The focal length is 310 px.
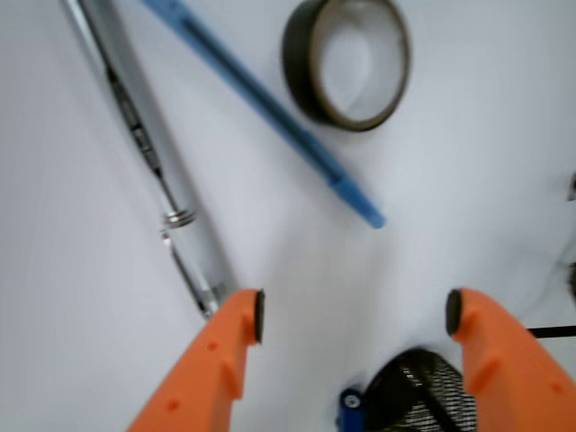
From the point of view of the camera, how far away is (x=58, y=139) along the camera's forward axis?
9.0cm

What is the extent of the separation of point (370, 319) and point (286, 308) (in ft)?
0.223

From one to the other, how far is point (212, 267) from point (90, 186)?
0.158ft

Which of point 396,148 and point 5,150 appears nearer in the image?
point 5,150

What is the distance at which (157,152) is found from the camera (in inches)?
3.78

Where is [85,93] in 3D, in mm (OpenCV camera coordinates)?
(-62, -38, 90)

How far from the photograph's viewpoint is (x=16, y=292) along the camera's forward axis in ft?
0.317

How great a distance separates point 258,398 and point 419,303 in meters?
0.126

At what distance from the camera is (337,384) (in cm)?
20.3

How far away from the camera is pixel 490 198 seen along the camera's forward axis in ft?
0.715

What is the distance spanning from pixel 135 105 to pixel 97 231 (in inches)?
1.71

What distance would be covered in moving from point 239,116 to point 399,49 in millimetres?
66

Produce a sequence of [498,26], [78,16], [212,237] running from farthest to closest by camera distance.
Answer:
1. [498,26]
2. [212,237]
3. [78,16]

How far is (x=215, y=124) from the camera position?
109mm

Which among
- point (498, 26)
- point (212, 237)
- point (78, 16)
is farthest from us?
point (498, 26)

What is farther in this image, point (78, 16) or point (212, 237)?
point (212, 237)

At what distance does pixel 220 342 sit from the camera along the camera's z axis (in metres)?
0.078

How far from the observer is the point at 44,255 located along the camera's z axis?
0.097m

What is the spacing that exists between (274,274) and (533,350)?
9.9 cm

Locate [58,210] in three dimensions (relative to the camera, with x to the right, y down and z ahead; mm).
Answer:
(-75, -4, 96)

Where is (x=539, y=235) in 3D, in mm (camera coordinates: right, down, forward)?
(224, 13, 285)

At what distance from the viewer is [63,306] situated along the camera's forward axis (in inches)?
4.11
